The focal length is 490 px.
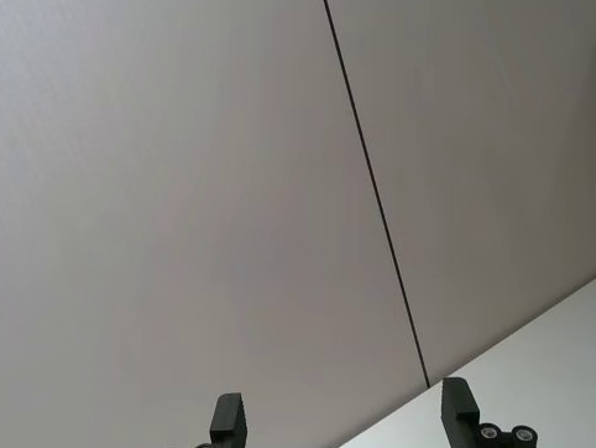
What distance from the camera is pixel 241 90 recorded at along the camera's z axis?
47.0 cm

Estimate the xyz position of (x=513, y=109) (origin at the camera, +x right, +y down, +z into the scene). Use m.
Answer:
(0.275, -0.146, 0.608)

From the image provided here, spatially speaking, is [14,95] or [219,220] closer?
[14,95]

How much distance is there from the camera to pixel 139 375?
46.1 cm

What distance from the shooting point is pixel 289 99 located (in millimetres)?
491

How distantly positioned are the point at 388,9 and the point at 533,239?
1.202 ft

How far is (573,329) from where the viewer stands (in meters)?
0.619

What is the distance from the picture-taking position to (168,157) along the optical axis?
17.71 inches

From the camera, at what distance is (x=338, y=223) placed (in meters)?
0.530

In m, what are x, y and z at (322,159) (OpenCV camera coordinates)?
(0.026, -0.068, 0.513)

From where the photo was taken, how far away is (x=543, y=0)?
602 millimetres

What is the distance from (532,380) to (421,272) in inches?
7.17

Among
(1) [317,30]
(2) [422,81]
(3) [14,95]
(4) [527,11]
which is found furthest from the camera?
(4) [527,11]

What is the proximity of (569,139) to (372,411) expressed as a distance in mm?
455

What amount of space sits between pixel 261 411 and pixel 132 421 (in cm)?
13.0

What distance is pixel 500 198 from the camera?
62.0 centimetres

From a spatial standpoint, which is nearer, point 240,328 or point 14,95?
point 14,95

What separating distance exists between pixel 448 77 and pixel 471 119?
0.199 feet

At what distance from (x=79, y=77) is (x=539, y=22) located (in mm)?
540

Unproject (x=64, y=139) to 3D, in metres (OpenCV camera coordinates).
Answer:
(-0.192, -0.070, 0.414)

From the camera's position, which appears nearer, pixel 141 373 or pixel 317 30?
pixel 141 373

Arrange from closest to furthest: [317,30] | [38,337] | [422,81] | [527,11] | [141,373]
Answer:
[38,337], [141,373], [317,30], [422,81], [527,11]

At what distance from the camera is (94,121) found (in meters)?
0.421
